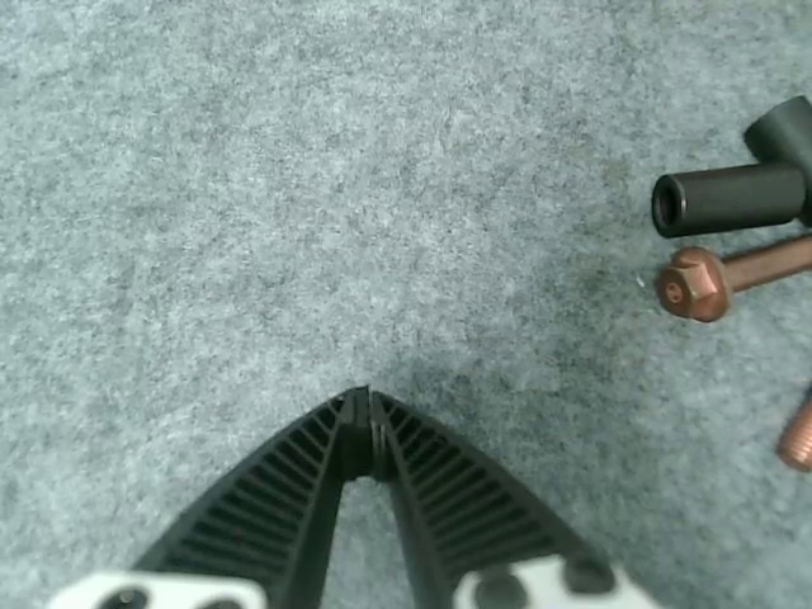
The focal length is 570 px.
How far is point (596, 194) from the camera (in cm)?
17.3
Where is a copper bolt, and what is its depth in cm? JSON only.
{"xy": [698, 286], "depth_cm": 14.7}
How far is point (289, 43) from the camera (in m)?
0.190
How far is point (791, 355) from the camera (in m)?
0.159
